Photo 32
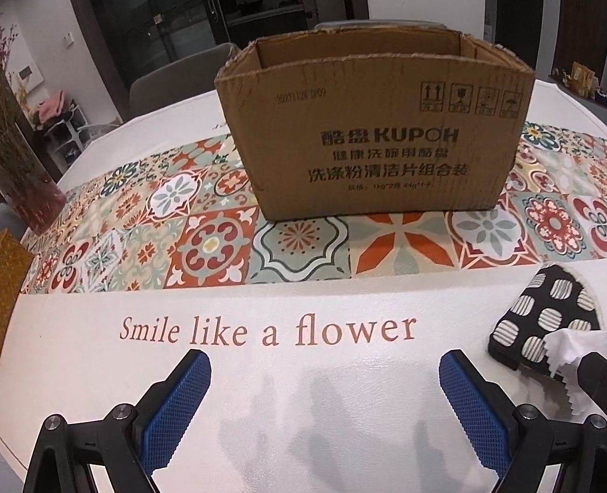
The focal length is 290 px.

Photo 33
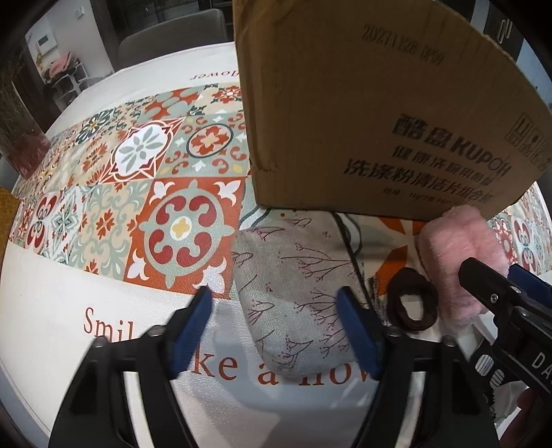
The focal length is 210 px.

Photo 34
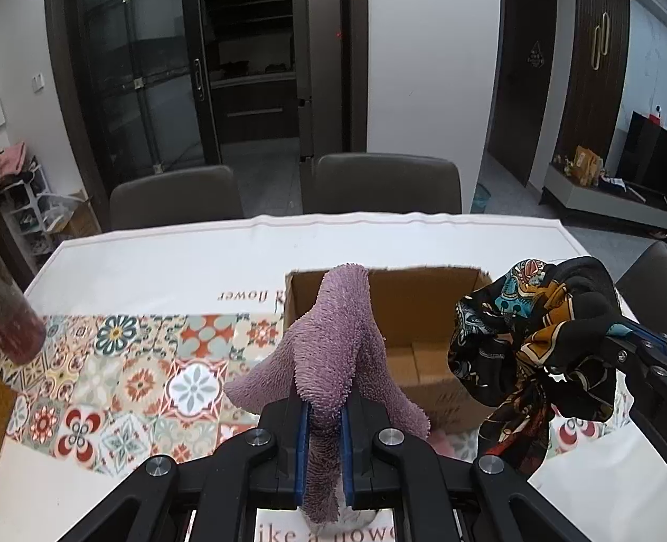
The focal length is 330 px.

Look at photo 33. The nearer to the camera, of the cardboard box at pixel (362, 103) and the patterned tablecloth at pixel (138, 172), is the cardboard box.
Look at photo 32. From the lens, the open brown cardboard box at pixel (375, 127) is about 0.191m away.
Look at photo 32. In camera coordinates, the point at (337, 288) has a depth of 0.228m.
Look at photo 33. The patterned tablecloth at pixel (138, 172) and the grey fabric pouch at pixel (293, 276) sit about 0.188m from each other.
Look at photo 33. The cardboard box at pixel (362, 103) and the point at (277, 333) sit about 0.112m from each other.
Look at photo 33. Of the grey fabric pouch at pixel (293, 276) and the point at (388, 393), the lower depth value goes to the point at (388, 393).
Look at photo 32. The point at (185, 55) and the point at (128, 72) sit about 0.437m from each other.
